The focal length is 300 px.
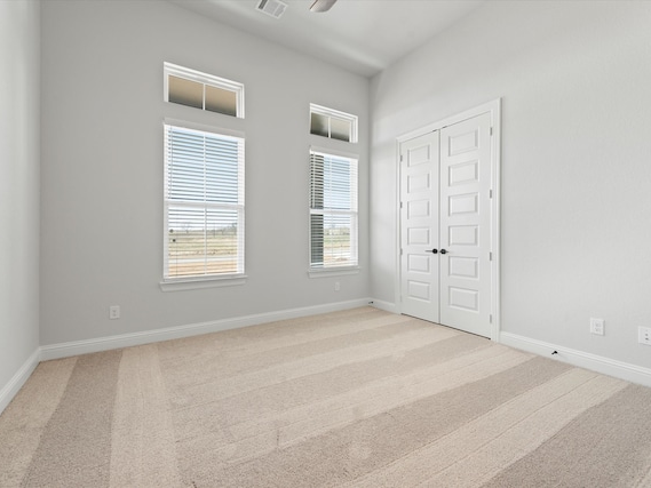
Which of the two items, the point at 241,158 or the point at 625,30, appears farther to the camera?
the point at 241,158

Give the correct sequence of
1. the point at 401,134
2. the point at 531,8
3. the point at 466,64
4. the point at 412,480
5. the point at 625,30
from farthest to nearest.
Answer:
the point at 401,134 → the point at 466,64 → the point at 531,8 → the point at 625,30 → the point at 412,480

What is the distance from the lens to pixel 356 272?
4680 mm

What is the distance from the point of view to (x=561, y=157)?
275 centimetres

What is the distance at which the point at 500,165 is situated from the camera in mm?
3174

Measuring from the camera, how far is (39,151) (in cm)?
253

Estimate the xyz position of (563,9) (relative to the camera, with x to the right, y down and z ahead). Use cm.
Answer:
(207, -205, 274)

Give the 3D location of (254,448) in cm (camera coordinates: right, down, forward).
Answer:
(-36, 104, 153)

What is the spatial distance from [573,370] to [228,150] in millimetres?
3904

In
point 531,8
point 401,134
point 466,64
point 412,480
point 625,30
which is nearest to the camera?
point 412,480

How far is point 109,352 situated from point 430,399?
2801 mm

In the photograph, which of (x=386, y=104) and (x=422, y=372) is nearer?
(x=422, y=372)

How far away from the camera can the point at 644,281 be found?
2336 mm

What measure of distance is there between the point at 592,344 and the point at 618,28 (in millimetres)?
2502

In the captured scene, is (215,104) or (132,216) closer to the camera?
(132,216)

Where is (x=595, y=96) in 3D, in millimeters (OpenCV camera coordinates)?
(2186, -1200, 2564)

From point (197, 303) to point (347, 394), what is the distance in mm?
2026

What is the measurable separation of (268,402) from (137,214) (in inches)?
88.3

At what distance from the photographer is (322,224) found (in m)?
4.35

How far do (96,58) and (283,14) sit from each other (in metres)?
1.95

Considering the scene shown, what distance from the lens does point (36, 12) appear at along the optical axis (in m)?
2.46

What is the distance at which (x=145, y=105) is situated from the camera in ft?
9.87

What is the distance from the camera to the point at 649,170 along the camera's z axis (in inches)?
90.7
